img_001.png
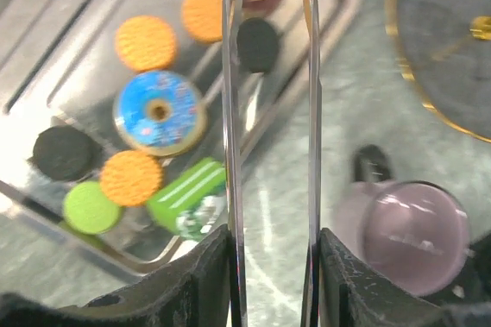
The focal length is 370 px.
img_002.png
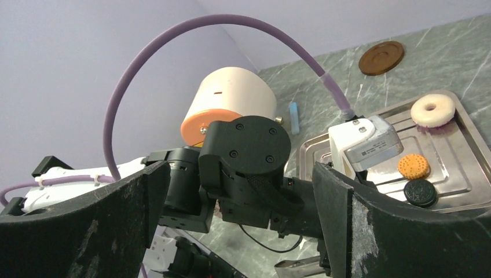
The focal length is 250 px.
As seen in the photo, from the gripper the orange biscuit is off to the right.
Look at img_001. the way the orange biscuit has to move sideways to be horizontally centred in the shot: right.
